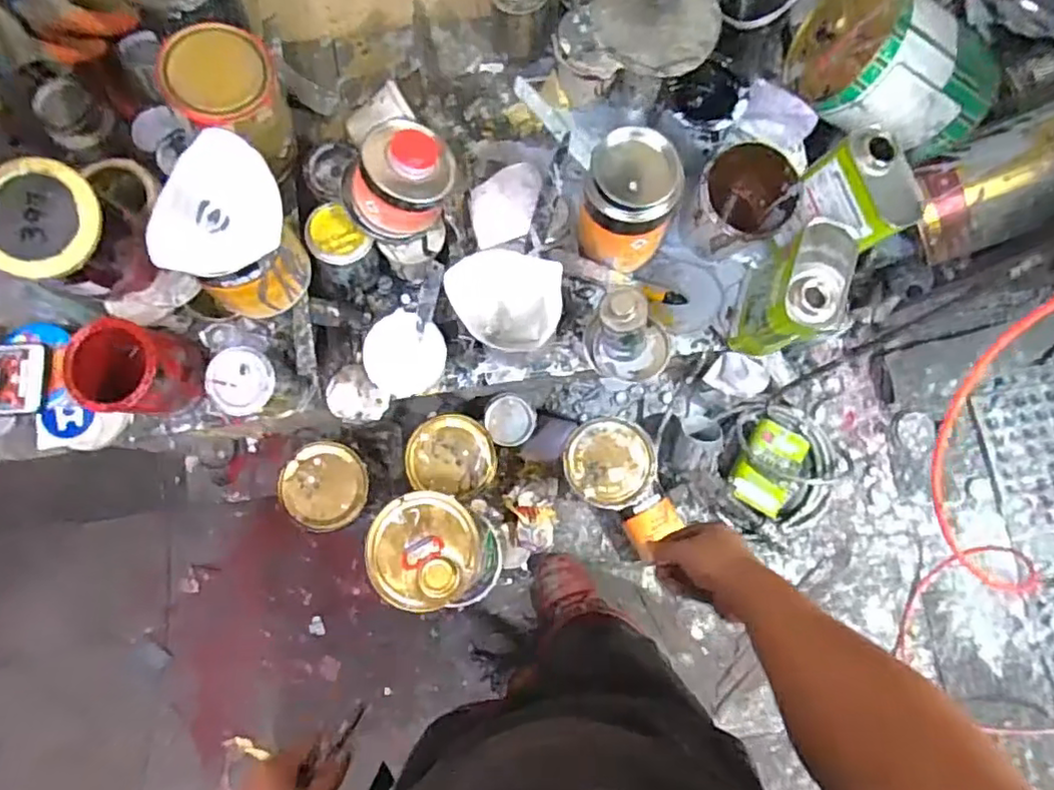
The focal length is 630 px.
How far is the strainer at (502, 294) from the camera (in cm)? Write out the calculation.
Endpoints: (445, 294), (562, 294)
Physical span: about 12.3 cm
Apparent span = 562 - 445 = 117 px
Depth = focal length * physical span / apparent span = 630 * 12.3 / 117 = 66.2 cm
